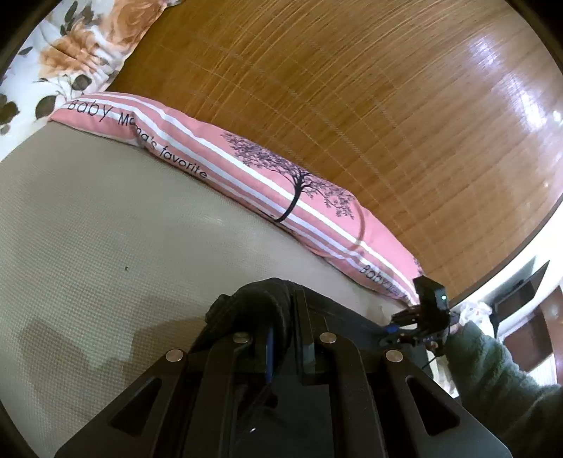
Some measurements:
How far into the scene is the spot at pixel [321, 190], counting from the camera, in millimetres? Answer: 337 mm.
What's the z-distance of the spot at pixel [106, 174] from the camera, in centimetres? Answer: 18.3 cm.
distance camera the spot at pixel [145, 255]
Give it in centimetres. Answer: 18.1 cm.
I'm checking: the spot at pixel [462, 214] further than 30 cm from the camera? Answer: Yes.
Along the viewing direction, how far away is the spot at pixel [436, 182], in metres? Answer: 0.449 m.
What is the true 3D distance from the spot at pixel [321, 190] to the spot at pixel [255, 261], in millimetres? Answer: 157 mm.
